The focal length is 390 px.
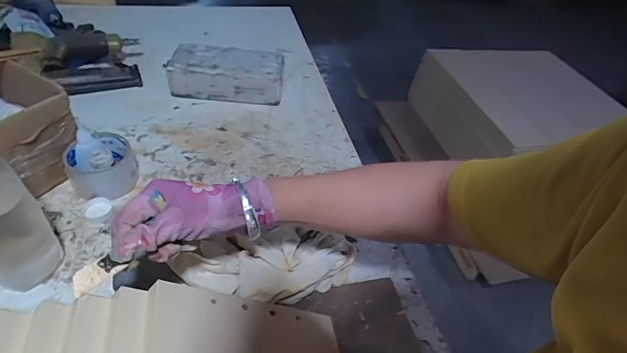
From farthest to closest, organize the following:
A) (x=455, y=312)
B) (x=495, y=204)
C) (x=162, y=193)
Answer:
(x=455, y=312)
(x=162, y=193)
(x=495, y=204)

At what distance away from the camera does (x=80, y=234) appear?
502 mm

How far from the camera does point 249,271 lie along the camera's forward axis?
434 millimetres

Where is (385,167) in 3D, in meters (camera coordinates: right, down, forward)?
(0.070, -0.009, 0.382)

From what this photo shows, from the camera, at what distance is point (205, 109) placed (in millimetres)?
730

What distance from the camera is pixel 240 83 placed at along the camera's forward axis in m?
0.721

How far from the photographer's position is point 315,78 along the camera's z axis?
845 mm

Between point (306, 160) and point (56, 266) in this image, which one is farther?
point (306, 160)

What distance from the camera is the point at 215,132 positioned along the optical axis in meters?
0.679

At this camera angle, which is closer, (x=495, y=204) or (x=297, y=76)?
(x=495, y=204)

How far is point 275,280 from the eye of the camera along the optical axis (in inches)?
16.60

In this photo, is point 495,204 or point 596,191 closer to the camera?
point 596,191

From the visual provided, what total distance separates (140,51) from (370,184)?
0.669 meters

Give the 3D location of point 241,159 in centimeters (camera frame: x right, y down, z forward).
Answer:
(-11.8, -2.8, 63.7)

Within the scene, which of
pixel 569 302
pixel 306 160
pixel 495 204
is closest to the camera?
pixel 569 302

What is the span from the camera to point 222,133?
678 mm

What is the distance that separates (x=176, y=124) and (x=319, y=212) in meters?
0.415

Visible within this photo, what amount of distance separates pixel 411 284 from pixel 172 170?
0.392 meters

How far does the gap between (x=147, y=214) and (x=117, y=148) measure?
291mm

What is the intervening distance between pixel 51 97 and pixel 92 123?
14.9 centimetres

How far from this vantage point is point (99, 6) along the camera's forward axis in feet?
3.135

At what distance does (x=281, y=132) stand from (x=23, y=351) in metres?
0.487

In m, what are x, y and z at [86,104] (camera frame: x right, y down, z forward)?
(-0.393, -0.125, 0.675)
